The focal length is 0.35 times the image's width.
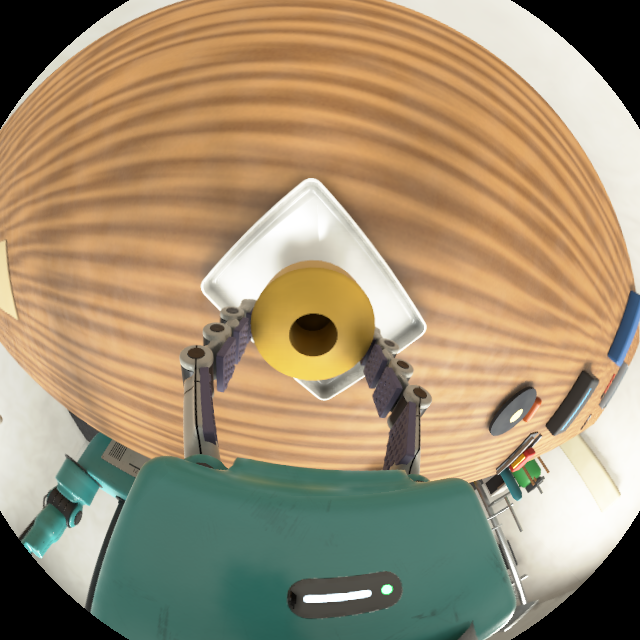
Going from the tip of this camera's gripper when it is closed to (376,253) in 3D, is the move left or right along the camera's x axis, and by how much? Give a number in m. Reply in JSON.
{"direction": "right", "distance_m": 0.054}

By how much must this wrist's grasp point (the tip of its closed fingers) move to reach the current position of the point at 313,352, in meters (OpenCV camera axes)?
(0.003, 0.010, -0.012)

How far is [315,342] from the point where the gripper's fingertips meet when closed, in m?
0.006

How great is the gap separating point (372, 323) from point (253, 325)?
7.1 centimetres

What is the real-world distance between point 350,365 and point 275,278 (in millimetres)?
72

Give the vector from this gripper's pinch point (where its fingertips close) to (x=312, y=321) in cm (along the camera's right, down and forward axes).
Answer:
(0.1, -0.9, 1.3)

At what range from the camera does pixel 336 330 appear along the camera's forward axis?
0.13 metres

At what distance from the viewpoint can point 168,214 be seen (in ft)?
0.56

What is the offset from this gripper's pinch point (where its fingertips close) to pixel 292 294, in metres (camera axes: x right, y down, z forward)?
(-0.008, -0.024, -0.029)

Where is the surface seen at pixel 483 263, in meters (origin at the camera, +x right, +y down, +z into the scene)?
(0.185, -0.064, 0.201)

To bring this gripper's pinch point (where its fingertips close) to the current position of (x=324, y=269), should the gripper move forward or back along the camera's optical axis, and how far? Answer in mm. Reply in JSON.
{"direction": "back", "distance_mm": 30}

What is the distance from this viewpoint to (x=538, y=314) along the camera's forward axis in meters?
0.23

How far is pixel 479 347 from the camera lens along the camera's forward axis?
9.75 inches

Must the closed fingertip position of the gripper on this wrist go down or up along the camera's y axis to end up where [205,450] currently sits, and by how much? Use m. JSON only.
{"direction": "down", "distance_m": 0.029}

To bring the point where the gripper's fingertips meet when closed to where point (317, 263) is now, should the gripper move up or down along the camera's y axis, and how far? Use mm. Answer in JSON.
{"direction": "up", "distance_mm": 45}

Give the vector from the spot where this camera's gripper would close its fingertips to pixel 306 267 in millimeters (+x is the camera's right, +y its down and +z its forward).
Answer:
(0, -39, -29)

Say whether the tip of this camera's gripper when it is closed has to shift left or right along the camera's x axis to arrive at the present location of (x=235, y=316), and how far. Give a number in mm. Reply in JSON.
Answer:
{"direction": "left", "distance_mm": 41}

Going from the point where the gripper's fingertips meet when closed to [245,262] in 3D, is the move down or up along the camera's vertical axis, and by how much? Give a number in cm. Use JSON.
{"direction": "up", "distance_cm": 6.3}

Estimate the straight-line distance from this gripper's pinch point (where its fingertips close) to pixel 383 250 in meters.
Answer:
0.11

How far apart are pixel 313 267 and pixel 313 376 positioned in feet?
0.23
